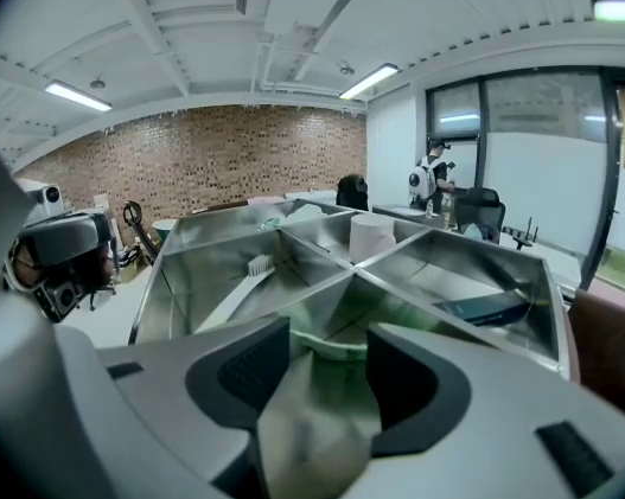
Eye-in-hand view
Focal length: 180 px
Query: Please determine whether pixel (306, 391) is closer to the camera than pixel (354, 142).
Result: yes
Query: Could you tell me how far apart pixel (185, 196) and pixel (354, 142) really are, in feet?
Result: about 10.8 feet
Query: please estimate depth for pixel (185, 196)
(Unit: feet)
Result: about 9.2 feet
